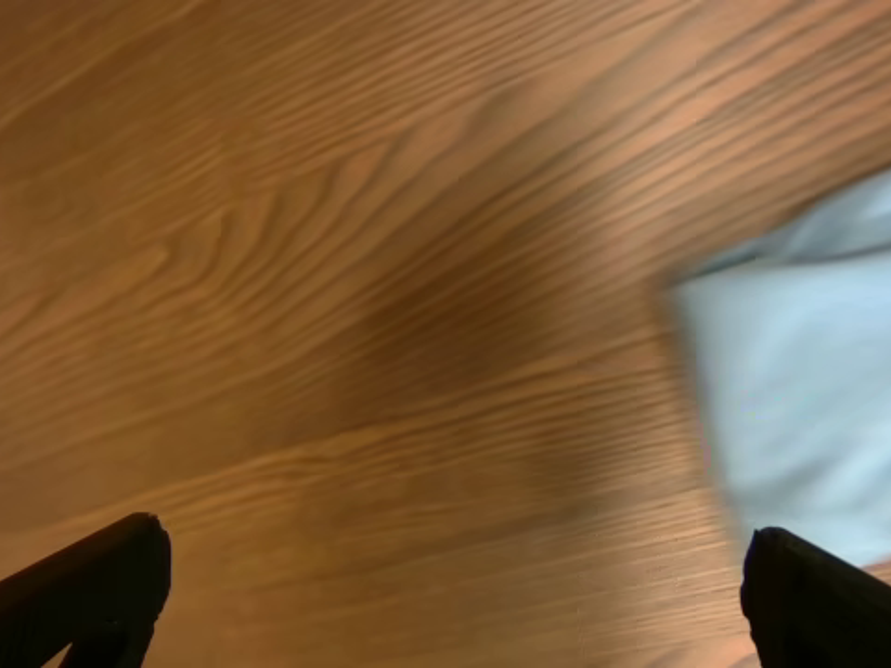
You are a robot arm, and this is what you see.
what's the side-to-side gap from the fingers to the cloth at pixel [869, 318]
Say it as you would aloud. right by seventeen centimetres
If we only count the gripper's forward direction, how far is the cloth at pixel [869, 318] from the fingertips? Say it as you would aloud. sixteen centimetres
